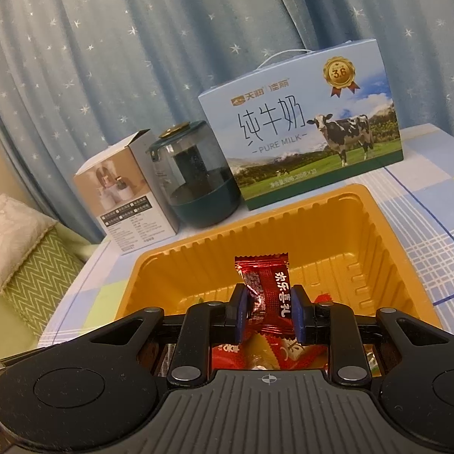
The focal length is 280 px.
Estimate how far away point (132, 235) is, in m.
0.489
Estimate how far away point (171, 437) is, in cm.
3.7
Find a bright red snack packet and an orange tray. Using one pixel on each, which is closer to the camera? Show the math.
Bright red snack packet: at (264, 275), depth ≈ 15.1 cm
Orange tray: at (344, 249), depth ≈ 29.9 cm
Compare the depths: 15.1 < 29.9
Answer: bright red snack packet
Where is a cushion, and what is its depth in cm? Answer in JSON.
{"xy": [41, 282], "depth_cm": 85.1}
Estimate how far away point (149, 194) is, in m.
0.452
